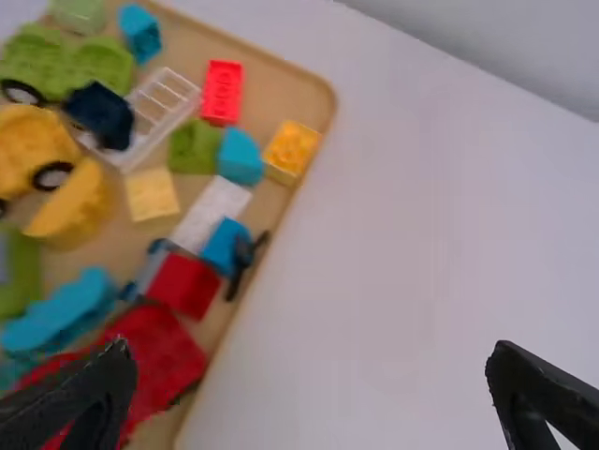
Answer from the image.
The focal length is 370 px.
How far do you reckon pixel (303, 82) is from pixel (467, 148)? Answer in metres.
Estimated: 0.172 m.

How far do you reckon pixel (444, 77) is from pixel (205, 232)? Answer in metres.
Estimated: 0.302 m.

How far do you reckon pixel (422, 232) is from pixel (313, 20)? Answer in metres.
Estimated: 0.255 m.

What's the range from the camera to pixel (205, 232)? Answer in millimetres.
Close to 266 mm.

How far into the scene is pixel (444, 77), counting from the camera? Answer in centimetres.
Around 38.9 cm.

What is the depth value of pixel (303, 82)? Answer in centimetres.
Around 34.8 cm.

